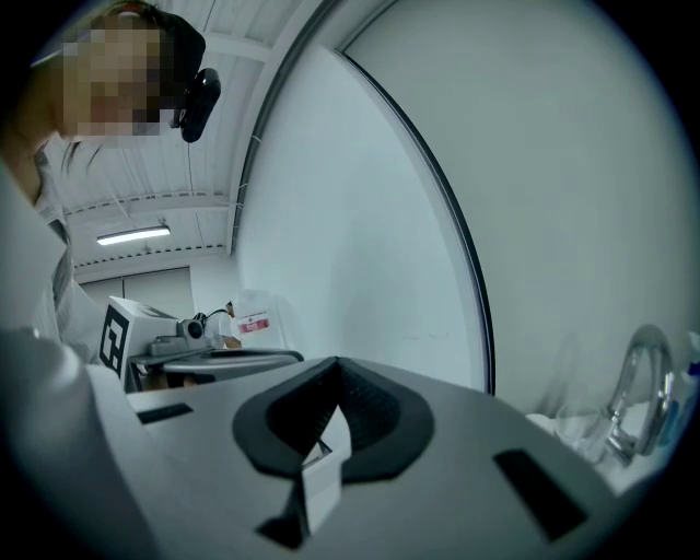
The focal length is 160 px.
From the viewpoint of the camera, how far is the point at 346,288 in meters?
0.503

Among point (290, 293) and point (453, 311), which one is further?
point (290, 293)

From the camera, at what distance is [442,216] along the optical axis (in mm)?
295

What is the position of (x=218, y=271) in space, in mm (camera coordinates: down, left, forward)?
(-112, 2655, 2881)

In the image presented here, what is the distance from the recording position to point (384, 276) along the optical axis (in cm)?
39.2

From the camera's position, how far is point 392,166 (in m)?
0.336

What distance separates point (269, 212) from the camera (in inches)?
39.62

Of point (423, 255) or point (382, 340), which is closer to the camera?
point (423, 255)

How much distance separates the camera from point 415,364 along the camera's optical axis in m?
0.347

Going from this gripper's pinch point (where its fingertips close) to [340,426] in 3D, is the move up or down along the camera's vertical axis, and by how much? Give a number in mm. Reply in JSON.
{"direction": "down", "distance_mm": 639}

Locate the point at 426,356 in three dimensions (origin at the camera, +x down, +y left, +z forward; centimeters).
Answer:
(17.5, -17.3, 32.5)

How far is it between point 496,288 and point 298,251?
0.705 meters

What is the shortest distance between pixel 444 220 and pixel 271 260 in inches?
40.38

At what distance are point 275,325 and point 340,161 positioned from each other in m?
0.967

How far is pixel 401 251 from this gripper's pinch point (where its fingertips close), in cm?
29.7

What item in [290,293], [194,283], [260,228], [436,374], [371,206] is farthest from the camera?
[194,283]

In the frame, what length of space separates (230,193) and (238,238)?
90.8 cm

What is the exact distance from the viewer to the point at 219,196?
172.4cm

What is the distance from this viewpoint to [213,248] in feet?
9.539

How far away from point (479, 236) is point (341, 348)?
51.6 cm

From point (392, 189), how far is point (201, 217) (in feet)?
9.579

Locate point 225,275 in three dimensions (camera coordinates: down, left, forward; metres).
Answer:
(-0.044, 2.493, 2.934)

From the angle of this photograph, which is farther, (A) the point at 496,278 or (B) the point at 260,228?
(B) the point at 260,228

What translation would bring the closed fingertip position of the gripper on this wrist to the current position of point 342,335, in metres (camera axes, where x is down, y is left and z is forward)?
(0.144, 0.009, 0.434)

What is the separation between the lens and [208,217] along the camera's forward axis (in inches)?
79.37

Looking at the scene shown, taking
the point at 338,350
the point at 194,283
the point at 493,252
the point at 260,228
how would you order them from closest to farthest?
the point at 493,252 < the point at 338,350 < the point at 260,228 < the point at 194,283

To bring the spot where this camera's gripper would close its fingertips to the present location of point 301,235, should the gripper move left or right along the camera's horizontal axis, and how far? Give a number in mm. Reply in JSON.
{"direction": "left", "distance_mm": 193}
